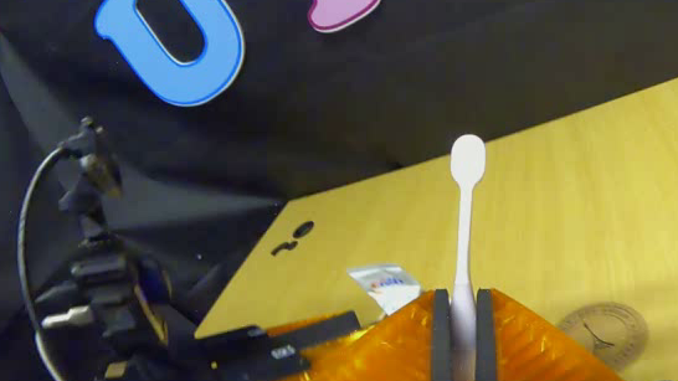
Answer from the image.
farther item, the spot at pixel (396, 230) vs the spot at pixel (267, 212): spot at pixel (267, 212)
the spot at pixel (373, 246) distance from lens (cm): 62
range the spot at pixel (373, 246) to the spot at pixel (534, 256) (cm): 27
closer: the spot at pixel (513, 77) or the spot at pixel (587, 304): spot at pixel (587, 304)
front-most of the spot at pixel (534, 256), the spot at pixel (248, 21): spot at pixel (534, 256)
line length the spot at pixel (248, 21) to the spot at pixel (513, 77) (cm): 42
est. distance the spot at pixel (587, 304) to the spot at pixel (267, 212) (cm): 72
